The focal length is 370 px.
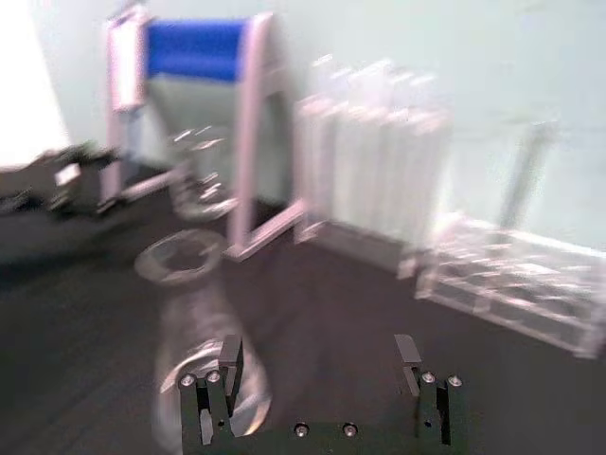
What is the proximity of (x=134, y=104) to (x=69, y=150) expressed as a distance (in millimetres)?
132

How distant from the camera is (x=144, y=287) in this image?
42.3 centimetres

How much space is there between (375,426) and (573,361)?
194 millimetres

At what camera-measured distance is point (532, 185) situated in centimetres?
38.3

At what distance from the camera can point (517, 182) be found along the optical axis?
15.35 inches

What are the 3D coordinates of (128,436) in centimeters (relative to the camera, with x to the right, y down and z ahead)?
(-12.7, 15.4, 27.2)

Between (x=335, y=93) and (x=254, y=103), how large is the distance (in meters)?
0.092

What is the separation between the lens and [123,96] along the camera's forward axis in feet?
1.663

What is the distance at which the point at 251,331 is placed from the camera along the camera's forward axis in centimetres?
36.5

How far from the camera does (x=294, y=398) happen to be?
30.1cm

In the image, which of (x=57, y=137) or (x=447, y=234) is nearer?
(x=447, y=234)

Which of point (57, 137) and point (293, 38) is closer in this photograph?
point (293, 38)

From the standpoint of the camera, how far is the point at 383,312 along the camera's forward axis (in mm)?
385

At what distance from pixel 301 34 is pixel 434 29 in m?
0.168

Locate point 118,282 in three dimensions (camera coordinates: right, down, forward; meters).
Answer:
(-0.211, 0.064, 0.430)

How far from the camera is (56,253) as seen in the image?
1.586ft

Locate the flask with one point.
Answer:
[194,332]

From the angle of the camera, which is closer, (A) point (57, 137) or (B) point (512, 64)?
(B) point (512, 64)
